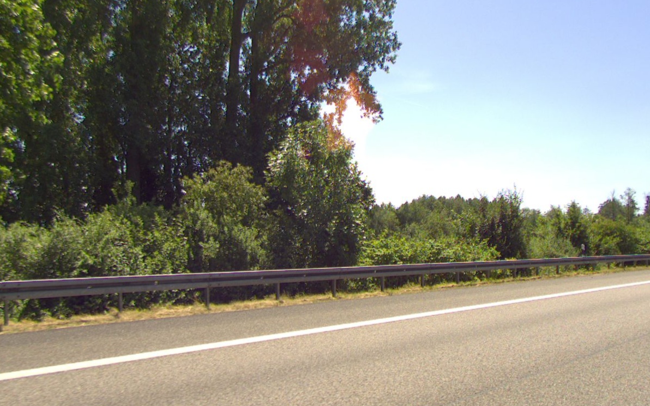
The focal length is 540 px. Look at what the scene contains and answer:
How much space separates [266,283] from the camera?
50.5 ft

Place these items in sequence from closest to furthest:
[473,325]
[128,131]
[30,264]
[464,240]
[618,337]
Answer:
[618,337], [473,325], [30,264], [464,240], [128,131]

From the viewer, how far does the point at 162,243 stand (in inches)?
549

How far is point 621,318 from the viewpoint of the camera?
10.2 m

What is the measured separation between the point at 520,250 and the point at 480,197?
306 cm

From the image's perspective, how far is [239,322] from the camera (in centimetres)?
928

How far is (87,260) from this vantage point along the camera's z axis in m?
11.9

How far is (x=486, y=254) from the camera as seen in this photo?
22.4 metres

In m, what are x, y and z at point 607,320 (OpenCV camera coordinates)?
(5.12, 2.07, 10.01)

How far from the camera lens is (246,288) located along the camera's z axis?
1491cm

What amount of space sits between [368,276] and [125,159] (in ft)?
68.9

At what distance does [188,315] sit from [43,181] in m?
20.3

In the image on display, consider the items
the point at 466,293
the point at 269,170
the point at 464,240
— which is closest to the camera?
the point at 466,293

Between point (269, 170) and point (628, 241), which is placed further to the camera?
point (628, 241)

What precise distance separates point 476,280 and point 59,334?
1431cm

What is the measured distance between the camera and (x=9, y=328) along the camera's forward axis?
27.7ft

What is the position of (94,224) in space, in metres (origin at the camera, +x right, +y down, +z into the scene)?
(-5.50, 0.49, 12.63)

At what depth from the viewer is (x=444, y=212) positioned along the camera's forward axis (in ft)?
81.0

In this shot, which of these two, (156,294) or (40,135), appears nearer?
(156,294)

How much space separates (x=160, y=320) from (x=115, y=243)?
15.2ft

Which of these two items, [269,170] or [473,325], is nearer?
[473,325]

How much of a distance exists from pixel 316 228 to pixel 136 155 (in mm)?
19378

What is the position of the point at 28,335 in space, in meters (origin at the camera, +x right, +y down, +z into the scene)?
(-4.39, 1.89, 7.68)
